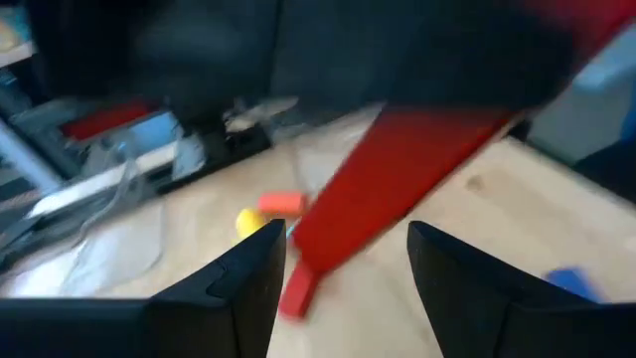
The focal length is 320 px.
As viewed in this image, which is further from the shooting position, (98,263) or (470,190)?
(98,263)

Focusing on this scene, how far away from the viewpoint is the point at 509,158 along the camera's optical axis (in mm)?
386

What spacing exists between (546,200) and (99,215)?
62.5cm

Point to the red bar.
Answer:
[398, 179]

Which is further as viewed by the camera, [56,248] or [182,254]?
[56,248]

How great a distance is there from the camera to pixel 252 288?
2.64 inches

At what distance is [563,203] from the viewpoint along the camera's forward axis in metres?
0.320

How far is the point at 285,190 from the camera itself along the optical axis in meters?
0.456

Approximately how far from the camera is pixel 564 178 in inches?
13.44

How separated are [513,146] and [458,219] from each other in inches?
5.46

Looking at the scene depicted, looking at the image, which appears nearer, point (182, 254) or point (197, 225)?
point (182, 254)

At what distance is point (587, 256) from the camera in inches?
10.86

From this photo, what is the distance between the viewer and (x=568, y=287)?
0.842 ft

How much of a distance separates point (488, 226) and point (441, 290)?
0.280 m

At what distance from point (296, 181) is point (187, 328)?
42.5 cm

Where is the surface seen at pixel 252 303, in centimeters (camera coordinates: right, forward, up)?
(-1.4, 6.6, -2.5)

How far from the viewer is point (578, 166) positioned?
349mm

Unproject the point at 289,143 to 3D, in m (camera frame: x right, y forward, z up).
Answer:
(-0.052, 0.547, 0.065)
